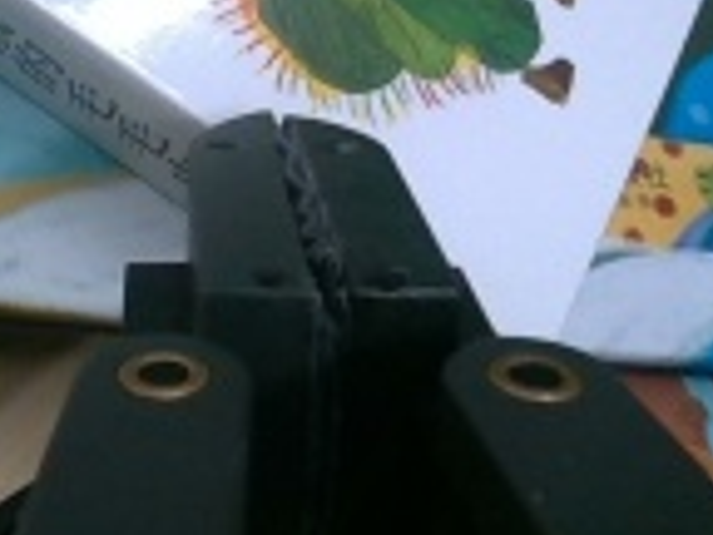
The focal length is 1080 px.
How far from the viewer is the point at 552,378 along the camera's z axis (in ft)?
0.26

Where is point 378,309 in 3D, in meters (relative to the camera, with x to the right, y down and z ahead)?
(0.001, 0.003, 0.080)

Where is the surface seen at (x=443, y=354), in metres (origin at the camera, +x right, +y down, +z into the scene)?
(0.006, 0.006, 0.082)

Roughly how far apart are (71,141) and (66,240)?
12mm

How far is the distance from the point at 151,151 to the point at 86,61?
12 mm

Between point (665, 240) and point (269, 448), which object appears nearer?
point (269, 448)

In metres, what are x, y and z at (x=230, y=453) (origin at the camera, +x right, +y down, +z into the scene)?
(-0.008, 0.011, 0.065)

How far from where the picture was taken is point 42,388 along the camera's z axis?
5.23 inches

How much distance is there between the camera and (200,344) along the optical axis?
0.07 metres

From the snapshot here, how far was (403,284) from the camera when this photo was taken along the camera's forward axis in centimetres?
8.2

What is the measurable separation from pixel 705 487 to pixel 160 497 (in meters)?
0.03

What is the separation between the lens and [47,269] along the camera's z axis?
0.357 feet

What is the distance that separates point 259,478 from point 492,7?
0.238ft

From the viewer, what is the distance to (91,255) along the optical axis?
0.11m

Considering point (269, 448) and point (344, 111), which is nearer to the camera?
point (269, 448)

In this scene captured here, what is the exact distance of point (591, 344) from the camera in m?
0.14

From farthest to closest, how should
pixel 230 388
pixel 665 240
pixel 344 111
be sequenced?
pixel 665 240 > pixel 344 111 > pixel 230 388

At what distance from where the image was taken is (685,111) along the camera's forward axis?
156mm

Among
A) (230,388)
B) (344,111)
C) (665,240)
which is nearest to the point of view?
(230,388)

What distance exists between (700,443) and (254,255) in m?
0.09

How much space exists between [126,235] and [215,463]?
55 millimetres

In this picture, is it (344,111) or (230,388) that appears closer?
(230,388)

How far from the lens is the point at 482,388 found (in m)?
0.07
